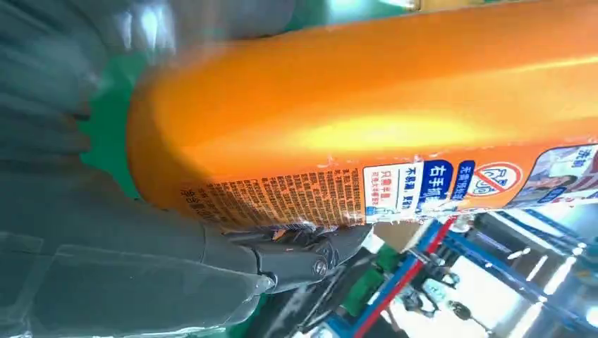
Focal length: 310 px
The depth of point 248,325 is 0.60 m.
